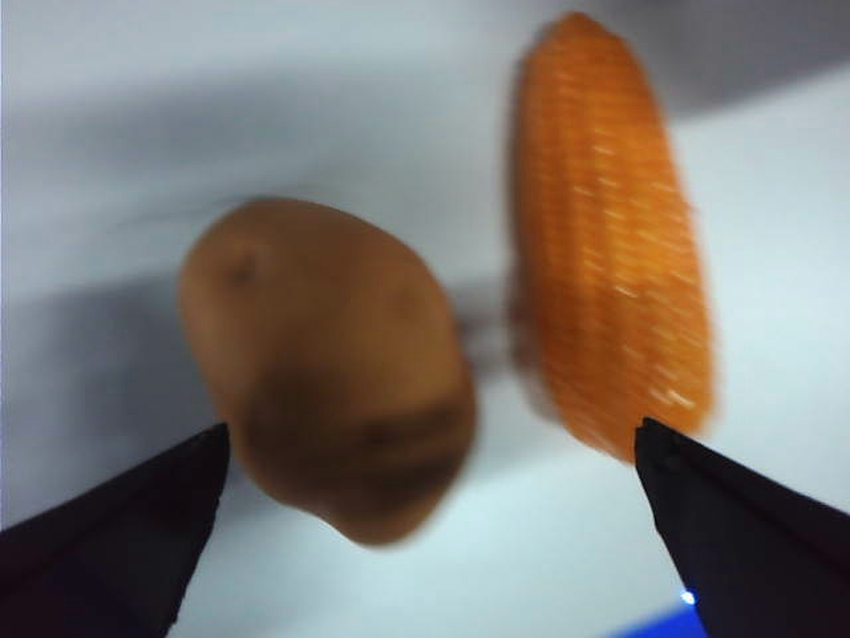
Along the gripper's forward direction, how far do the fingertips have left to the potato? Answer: 1.9 centimetres
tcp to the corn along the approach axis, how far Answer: 5.8 centimetres
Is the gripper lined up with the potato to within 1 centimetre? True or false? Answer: False
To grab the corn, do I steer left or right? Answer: Right
